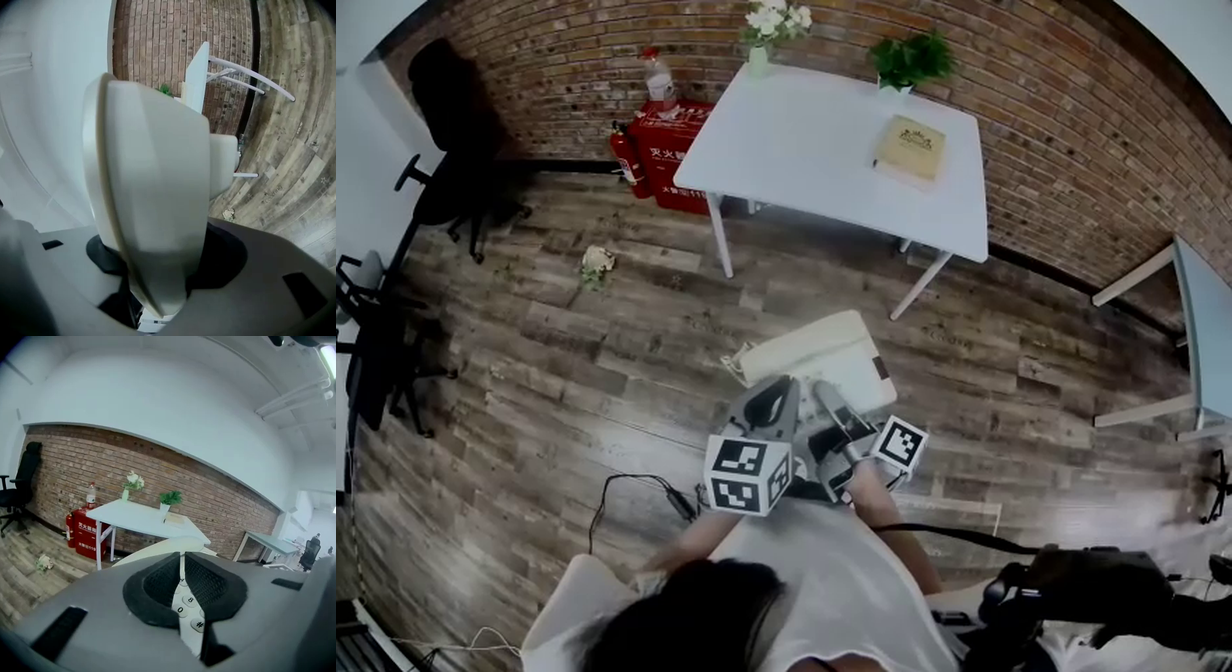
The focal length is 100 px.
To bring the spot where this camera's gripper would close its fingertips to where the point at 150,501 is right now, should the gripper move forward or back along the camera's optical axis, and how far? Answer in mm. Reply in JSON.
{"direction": "forward", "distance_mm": 1019}

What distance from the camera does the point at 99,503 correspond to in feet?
3.454

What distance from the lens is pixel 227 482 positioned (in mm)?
1213

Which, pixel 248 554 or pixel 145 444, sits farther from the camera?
pixel 248 554

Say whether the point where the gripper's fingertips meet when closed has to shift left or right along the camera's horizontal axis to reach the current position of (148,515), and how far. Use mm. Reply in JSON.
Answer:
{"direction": "left", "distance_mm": 185}

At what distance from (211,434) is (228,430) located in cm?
31.4

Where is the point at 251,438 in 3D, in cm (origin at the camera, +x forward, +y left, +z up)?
(99.7, -120.0, 100.1)

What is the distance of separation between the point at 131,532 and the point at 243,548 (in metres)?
1.988

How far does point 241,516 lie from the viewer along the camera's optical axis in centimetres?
134.9

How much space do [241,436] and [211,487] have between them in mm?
868

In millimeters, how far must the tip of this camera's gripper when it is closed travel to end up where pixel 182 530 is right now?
611

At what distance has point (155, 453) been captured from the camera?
1.045m

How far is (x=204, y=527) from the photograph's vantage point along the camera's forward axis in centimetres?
127.7

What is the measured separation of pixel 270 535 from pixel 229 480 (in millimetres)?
1998

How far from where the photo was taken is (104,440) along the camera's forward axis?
939 millimetres

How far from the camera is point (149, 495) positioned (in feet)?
3.656

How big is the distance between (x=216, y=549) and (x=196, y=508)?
800mm

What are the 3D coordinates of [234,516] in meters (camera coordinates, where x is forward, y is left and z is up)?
(1.325, -1.029, -0.194)

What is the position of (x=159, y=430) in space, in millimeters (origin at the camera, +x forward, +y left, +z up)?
(869, 107, 734)

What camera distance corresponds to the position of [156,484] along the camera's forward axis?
1.106m

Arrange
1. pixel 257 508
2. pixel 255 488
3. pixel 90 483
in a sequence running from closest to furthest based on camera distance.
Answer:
pixel 90 483 < pixel 255 488 < pixel 257 508

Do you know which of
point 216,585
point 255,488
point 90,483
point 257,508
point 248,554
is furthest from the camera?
point 248,554

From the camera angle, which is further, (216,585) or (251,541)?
(251,541)

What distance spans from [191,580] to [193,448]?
3.646 feet

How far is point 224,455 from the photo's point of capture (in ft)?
3.278

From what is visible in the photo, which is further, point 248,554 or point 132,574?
point 248,554

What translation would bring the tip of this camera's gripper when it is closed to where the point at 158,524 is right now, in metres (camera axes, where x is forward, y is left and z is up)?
(0.579, 0.091, -0.092)
